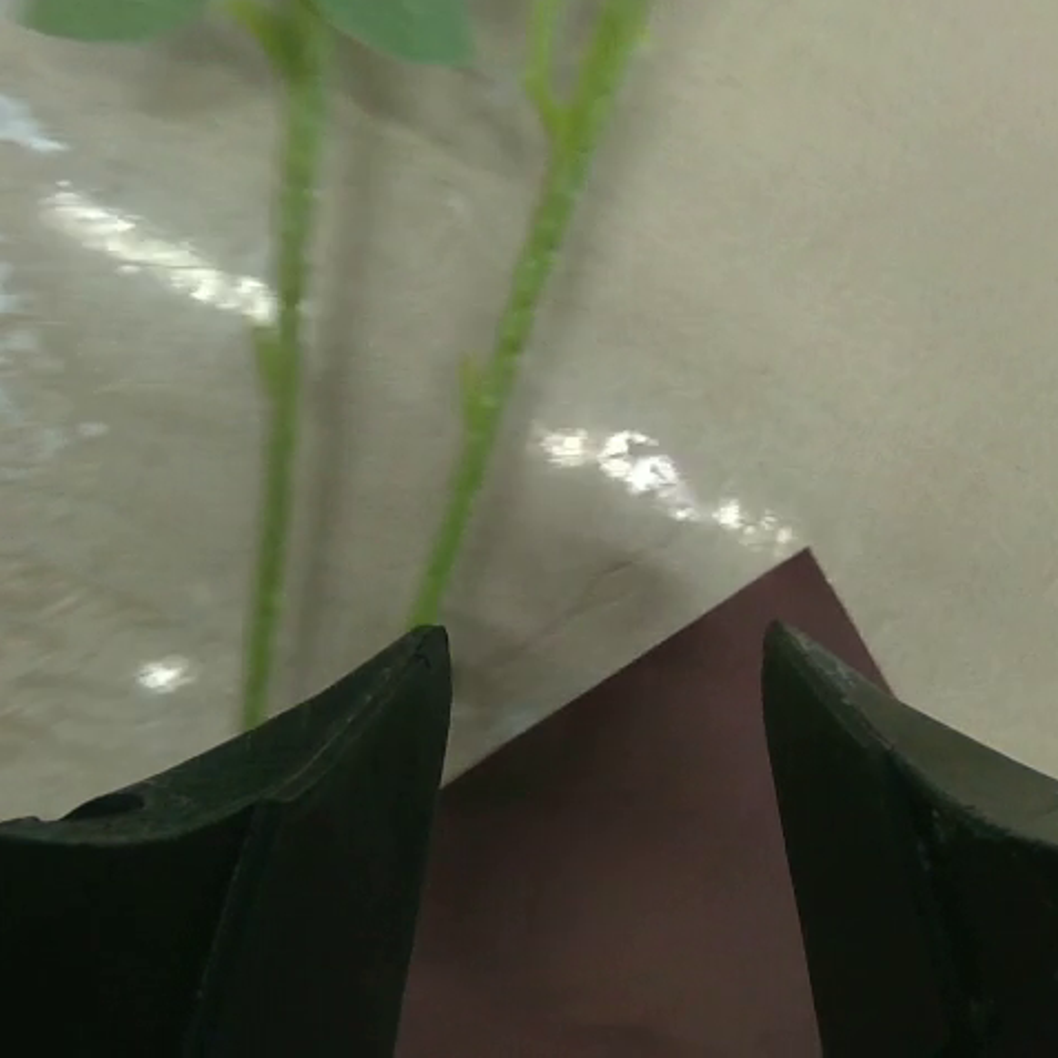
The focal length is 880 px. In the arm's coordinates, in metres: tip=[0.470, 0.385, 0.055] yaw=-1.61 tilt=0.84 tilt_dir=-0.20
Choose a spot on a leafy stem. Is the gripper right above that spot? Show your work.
Leafy stem: pixel (575, 120)
Where the gripper would land: (582, 620)
Offset right in the picture ≈ -0.003 m
Offset up in the picture ≈ 0.096 m
Picture right, in the arm's axes = (cos(yaw), sin(yaw)) = (cos(-1.61), sin(-1.61)) = (-0.039, -0.999)
Picture up, in the arm's axes = (-sin(yaw), cos(yaw)) = (0.999, -0.039)
Move = offset right × picture right + offset up × picture up = -0.003 × (-0.039, -0.999) + 0.096 × (0.999, -0.039) = (0.096, -0.001) m
Goal = tip + move = (0.470, 0.385) + (0.096, -0.001) = (0.566, 0.384) m
Distance to move = √(0.096² + (-0.001)²) = 0.096 m
Lined up (within 0.02 m)? 0.096 ≥ 0.02, so no
